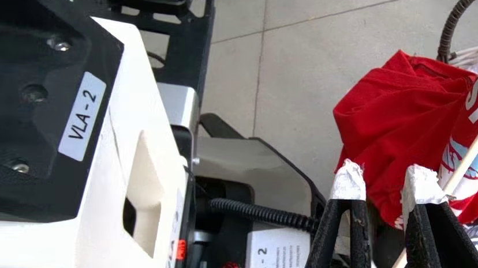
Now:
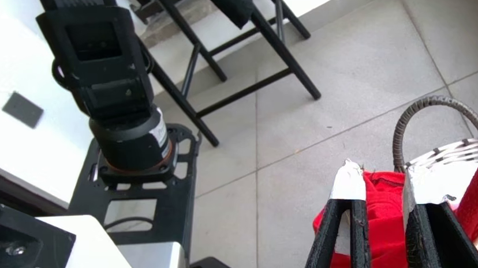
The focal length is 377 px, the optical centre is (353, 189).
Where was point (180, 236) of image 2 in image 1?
[195, 82]
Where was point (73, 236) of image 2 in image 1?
[121, 44]
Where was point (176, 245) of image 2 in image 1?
[191, 91]
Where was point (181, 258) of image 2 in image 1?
[195, 106]
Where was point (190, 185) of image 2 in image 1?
[207, 27]
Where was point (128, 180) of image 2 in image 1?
[136, 5]
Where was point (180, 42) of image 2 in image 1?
out of view
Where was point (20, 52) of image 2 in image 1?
out of view
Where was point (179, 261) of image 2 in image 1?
[192, 109]
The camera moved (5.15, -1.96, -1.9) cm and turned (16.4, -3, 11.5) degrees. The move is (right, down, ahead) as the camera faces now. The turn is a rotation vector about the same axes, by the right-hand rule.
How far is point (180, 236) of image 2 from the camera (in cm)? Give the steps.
Same point in image 1: (195, 82)
Lens distortion: small
Without the rotation = (195, 82) rotated by (-16.4, 3, -11.5) degrees = (215, 223)
Parallax in x = 215 - 180 = 35 px
Pixels from centre = 215 - 353 = -138 px
Depth = (focal length * move right - pixels from centre * move ahead) / parallax = (377 * 5.15 - (-138) * (-1.9)) / 35 = (1941.55 - 262.2) / 35 = 1679.35 / 35 = 48.0 cm
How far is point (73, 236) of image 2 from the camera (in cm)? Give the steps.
Same point in image 1: (121, 44)
Lens distortion: small
Without the rotation = (121, 44) rotated by (-16.4, 3, -11.5) degrees = (146, 203)
Parallax in x = 146 - 73 = 73 px
Pixels from centre = 146 - 353 = -207 px
Depth = (focal length * move right - pixels from centre * move ahead) / parallax = (377 * 5.15 - (-207) * (-1.9)) / 73 = (1941.55 - 393.3) / 73 = 1548.25 / 73 = 21.2 cm
